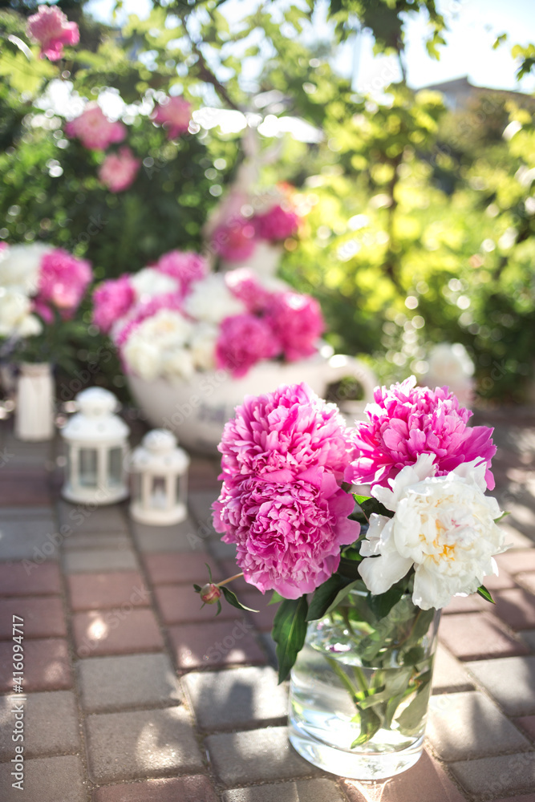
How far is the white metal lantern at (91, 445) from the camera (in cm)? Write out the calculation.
Edges: (96, 387), (96, 505)
True size ≈ 38.6 cm
Size in pixels = 505 − 387 = 118 px
Focal length ≈ 690 px
Depth = focal length × true size ÷ size in pixels = 690 × 38.6 ÷ 118 = 225.7 cm
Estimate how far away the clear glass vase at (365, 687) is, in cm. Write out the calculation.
Edges: (363, 592), (365, 780)
True size ≈ 30.5 cm
Size in pixels = √((365 − 363)² + (780 − 592)²) = 188 px
Depth = focal length × true size ÷ size in pixels = 690 × 30.5 ÷ 188 = 111.9 cm
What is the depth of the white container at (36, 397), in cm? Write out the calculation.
Edges: (34, 363), (34, 441)
True size ≈ 30.9 cm
Size in pixels = 441 − 363 = 78 px
Depth = focal length × true size ÷ size in pixels = 690 × 30.9 ÷ 78 = 273.3 cm
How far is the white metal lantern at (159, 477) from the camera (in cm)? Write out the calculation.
Edges: (161, 428), (156, 525)
True size ≈ 30.8 cm
Size in pixels = √((161 − 156)² + (525 − 428)²) = 97 px
Depth = focal length × true size ÷ size in pixels = 690 × 30.8 ÷ 97 = 219.1 cm
